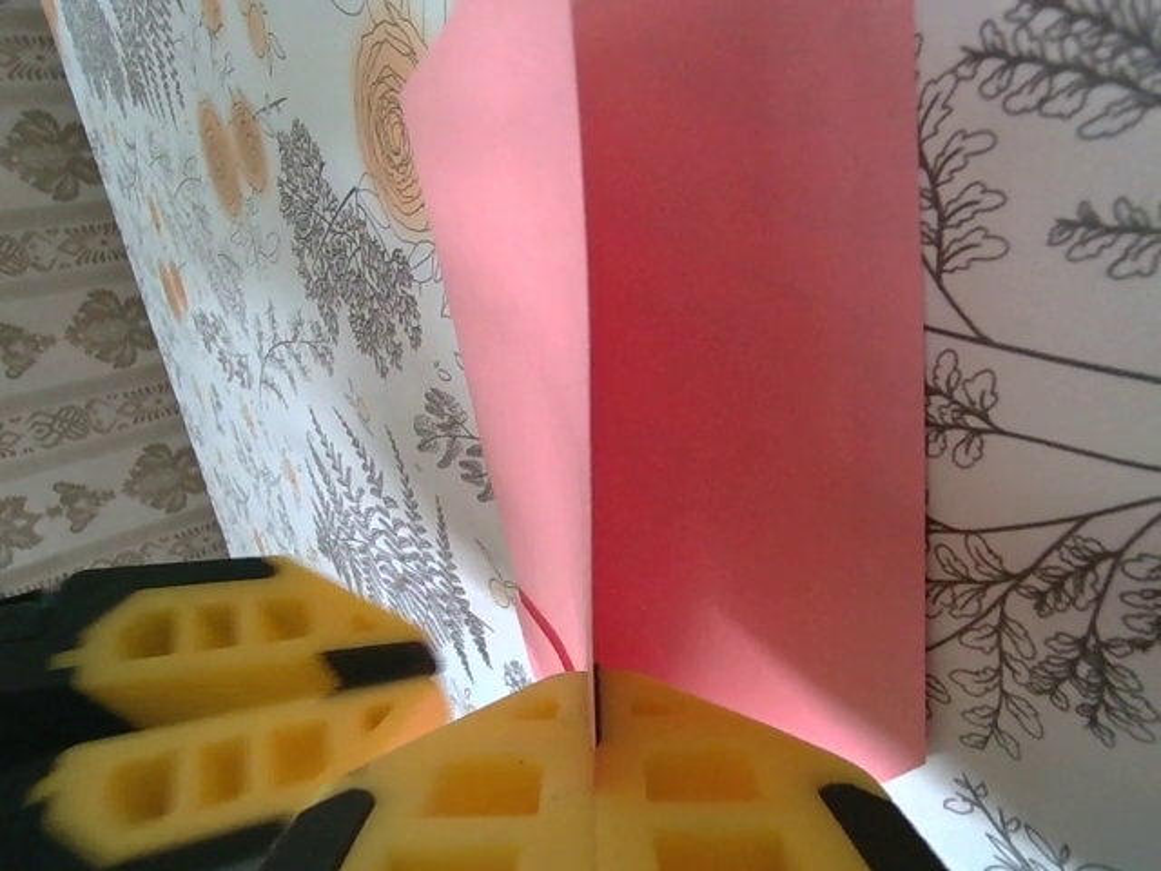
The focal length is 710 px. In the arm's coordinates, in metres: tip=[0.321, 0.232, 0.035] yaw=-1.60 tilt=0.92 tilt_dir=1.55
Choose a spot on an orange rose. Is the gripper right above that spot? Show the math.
Orange rose: pixel (214, 140)
Spot straight below the gripper: (701, 638)
Gap right in the picture ≈ -0.236 m
Gap up in the picture ≈ 0.063 m
Picture right, in the arm's axes = (cos(yaw), sin(yaw)) = (cos(-1.60), sin(-1.60)) = (-0.029, -1.000)
Picture up, in the arm's axes = (-sin(yaw), cos(yaw)) = (1.000, -0.029)
Move = gap right × picture right + gap up × picture up = -0.236 × (-0.029, -1.000) + 0.063 × (1.000, -0.029) = (0.070, 0.234) m
New position = tip + move = (0.321, 0.232) + (0.070, 0.234) = (0.391, 0.466) m
Length of the move = √(0.070² + 0.234²) = 0.244 m
Lined up (within 0.02 m)? 0.244 ≥ 0.02, so no
